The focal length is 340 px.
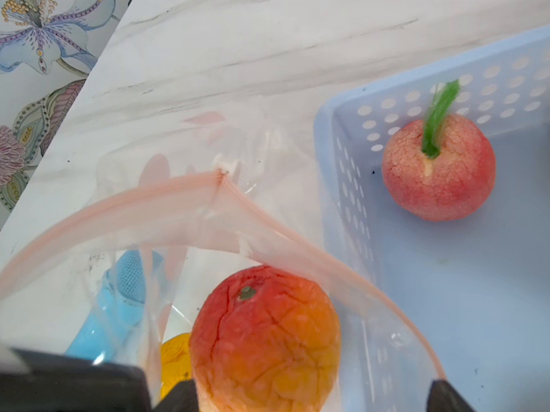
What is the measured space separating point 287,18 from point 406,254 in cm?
25.8

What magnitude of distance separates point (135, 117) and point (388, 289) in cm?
33.6

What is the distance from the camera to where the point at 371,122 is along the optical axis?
215 mm

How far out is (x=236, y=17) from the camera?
0.388 meters

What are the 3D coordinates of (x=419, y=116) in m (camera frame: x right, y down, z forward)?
(0.093, -0.053, 0.209)

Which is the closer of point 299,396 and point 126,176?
point 299,396

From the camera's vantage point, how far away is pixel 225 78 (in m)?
0.368

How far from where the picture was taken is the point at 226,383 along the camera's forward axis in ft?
0.408

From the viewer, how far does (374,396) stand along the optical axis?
15.8 centimetres

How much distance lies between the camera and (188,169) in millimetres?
355

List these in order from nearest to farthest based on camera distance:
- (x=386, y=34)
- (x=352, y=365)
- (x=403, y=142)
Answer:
(x=352, y=365) < (x=403, y=142) < (x=386, y=34)

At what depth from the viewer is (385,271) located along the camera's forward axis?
0.236 meters

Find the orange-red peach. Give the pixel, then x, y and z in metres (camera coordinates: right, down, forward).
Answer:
[266, 349], at (-0.003, 0.049, 0.125)

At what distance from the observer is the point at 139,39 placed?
1.504 feet

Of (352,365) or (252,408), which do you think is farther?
(352,365)

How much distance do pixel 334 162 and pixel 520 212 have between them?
129 mm

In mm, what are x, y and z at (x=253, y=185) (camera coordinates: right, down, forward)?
(-18, -17, 313)

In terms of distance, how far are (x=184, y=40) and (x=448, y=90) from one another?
1.088ft

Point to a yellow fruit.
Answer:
[176, 361]
